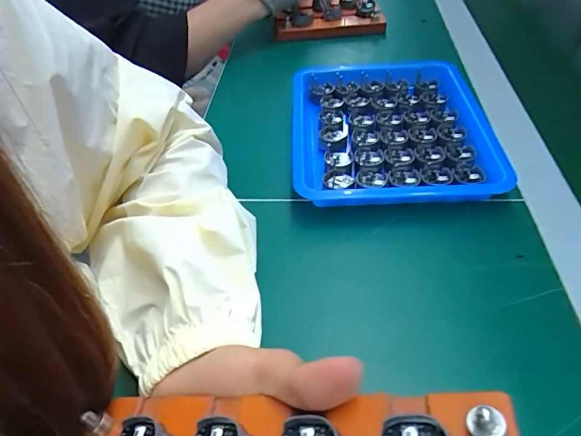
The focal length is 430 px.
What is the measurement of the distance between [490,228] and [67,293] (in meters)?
0.30

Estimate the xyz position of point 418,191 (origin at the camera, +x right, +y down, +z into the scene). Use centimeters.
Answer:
(10.0, -2.1, 33.4)

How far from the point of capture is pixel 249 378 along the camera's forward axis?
197 mm

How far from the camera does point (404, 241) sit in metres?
0.33

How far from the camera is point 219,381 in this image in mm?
205

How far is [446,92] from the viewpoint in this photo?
0.45 meters

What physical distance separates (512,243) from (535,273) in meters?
0.03

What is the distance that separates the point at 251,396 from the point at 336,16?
0.55 meters

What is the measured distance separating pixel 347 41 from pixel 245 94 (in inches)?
6.28

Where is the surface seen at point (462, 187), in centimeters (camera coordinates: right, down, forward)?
(13.4, -2.3, 33.2)

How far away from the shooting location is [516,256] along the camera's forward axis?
30.8cm

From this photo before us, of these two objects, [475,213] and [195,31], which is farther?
[195,31]

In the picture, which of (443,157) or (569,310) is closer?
(569,310)

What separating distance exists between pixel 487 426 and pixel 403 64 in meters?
0.41

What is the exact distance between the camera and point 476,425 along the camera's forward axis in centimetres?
14.6

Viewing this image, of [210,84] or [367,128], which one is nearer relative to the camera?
[367,128]

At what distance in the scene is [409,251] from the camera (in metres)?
0.33

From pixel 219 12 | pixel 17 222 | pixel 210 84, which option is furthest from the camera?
pixel 210 84

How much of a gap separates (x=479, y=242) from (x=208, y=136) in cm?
22.5

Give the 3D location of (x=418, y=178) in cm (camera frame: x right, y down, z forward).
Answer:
(10.8, -3.4, 36.3)

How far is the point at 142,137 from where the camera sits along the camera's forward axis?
294 mm

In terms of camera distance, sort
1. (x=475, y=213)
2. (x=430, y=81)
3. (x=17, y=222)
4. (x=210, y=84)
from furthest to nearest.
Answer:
1. (x=210, y=84)
2. (x=430, y=81)
3. (x=475, y=213)
4. (x=17, y=222)

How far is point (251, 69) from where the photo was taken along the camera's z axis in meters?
0.59
